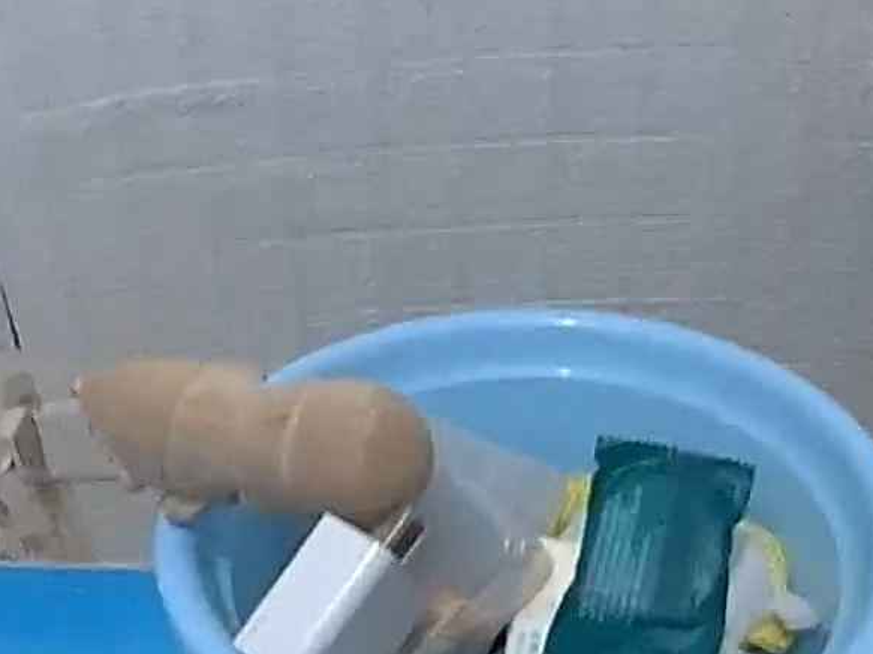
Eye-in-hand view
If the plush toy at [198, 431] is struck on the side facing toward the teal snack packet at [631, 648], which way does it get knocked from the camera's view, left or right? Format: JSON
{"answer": "left"}
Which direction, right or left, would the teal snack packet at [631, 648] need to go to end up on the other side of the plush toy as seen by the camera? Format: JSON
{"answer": "left"}
